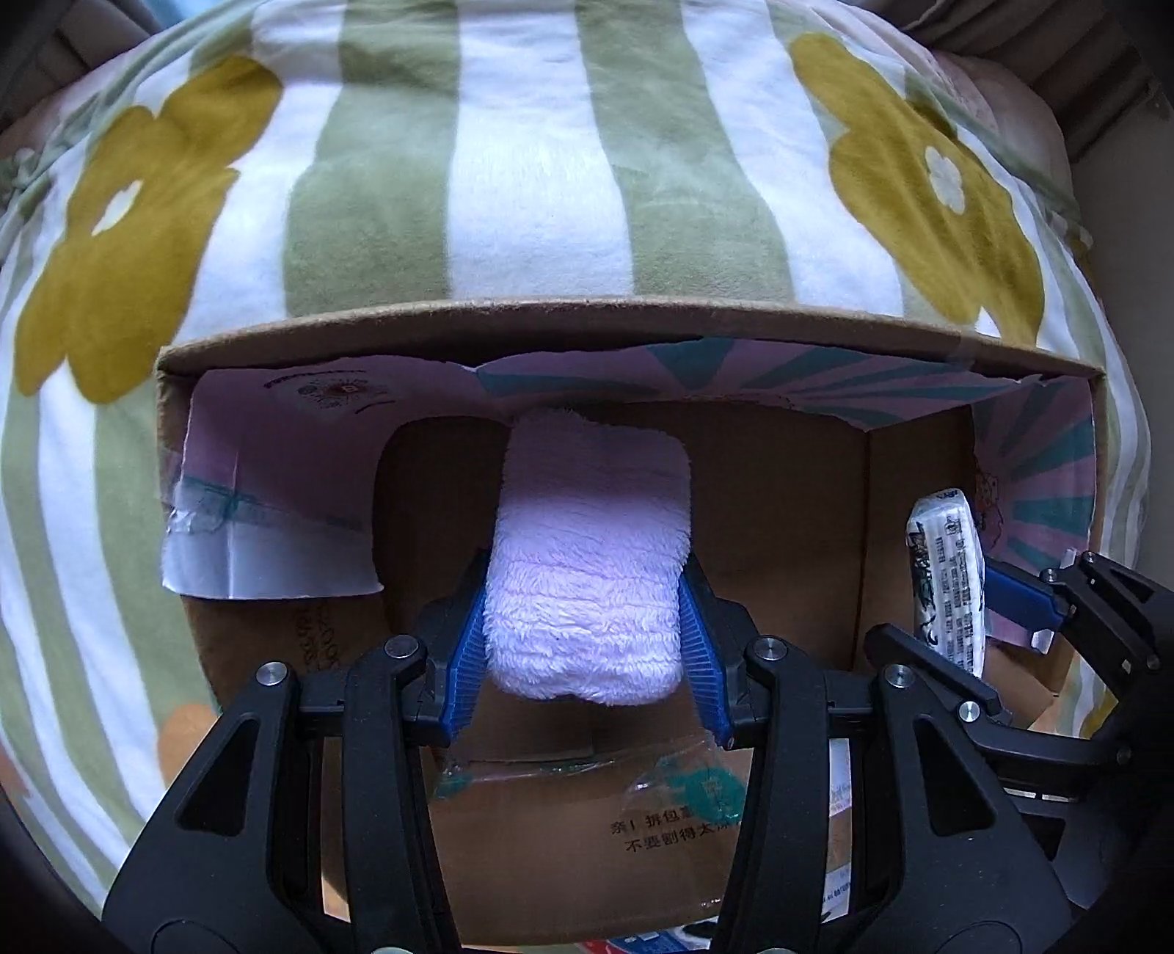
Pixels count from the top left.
Prompt: Work out how far the striped floral blanket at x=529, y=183 is from the camera's viewpoint. Answer in a sentence.
Response: The camera is 15.8 cm from the striped floral blanket.

Prompt: Set the gripper width for the pink plush towel: how wide is it? Tell me briefly.
Response: 4.5 cm or so.

Prompt: Which has the lower depth value, the tissue pack or the cardboard box? Answer in a sentence.
Response: The cardboard box is nearer.

